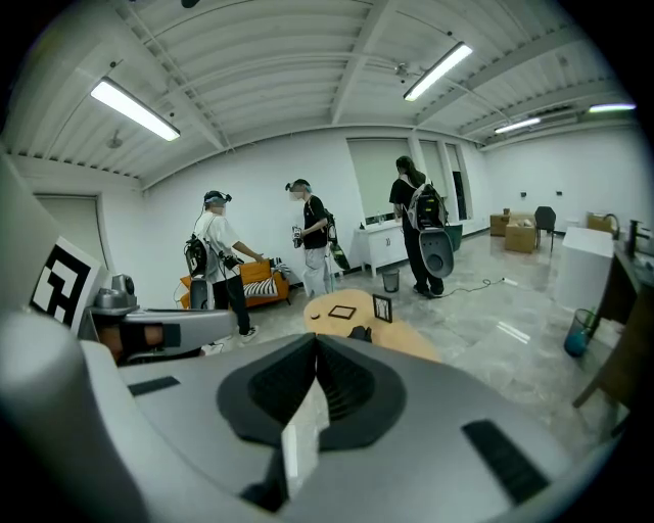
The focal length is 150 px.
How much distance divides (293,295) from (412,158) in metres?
3.731

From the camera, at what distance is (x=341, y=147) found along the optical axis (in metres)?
2.327

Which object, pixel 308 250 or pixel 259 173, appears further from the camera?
pixel 259 173

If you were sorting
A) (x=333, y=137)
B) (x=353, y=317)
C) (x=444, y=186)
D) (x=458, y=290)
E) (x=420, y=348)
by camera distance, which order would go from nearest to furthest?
(x=420, y=348) → (x=353, y=317) → (x=458, y=290) → (x=333, y=137) → (x=444, y=186)

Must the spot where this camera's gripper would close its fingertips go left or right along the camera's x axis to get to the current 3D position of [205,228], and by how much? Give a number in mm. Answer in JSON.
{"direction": "left", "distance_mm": 1020}

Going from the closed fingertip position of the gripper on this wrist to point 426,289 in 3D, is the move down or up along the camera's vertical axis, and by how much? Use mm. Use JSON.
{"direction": "down", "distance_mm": 260}

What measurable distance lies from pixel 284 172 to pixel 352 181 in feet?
3.743

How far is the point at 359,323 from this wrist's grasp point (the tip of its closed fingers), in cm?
79.6

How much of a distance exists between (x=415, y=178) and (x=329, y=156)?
5.390ft

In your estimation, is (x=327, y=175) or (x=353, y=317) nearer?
(x=353, y=317)

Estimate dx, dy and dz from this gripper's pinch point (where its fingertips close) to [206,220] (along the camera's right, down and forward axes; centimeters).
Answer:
(-102.7, -43.4, 108.8)

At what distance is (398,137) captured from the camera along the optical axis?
252.8 centimetres

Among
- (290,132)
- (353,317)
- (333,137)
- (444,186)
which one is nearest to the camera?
(353,317)

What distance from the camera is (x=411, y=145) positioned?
2.613 meters

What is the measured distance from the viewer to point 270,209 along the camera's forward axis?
7.651 ft

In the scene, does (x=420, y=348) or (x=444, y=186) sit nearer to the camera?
(x=420, y=348)

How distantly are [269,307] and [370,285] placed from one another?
1.494m

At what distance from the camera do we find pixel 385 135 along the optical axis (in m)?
2.433

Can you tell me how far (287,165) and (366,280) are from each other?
2217 millimetres

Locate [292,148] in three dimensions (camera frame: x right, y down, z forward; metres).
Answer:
(-0.461, -1.870, 2.193)

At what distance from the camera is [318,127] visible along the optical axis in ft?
6.683

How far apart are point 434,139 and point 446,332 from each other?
13.821ft

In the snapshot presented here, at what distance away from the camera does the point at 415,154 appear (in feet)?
8.634

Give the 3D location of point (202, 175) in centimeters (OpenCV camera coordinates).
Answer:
(-196.2, -144.7, 200.1)

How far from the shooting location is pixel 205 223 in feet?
3.892

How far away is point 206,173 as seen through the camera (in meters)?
2.009

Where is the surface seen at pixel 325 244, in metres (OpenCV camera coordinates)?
(0.053, -0.198, 1.756)
